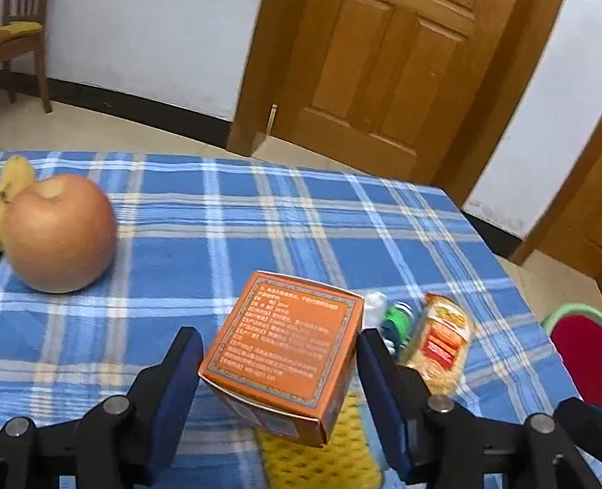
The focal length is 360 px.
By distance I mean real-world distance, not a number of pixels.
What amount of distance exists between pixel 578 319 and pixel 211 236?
0.457 meters

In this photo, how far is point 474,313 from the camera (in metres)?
0.277

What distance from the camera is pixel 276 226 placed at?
28.5 centimetres

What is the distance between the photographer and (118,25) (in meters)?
1.145

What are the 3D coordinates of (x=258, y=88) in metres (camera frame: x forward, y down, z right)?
(1.242, -0.581, -0.155)

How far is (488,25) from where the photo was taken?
3.491 ft

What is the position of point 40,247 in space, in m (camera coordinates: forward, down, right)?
(0.147, 0.002, -0.132)

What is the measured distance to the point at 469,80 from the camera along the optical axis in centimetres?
122.5

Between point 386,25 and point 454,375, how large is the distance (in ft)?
4.562

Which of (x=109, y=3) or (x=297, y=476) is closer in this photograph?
(x=297, y=476)

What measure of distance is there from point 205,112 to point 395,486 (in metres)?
1.442

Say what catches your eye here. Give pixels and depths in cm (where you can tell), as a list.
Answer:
- orange box (288, 348): 11.2 cm
- green-capped bottle (399, 316): 22.5 cm
- orange snack pack (442, 342): 21.5 cm
- apple (61, 237): 15.3 cm
- blue checked cloth (230, 220): 27.4 cm
- yellow foam net (323, 459)

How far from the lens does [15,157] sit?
0.209m

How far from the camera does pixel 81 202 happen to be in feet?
0.539

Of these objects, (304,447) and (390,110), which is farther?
(390,110)

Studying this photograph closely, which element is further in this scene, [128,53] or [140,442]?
[128,53]

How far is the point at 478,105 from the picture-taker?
1.218 metres

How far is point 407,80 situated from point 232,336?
1.461m
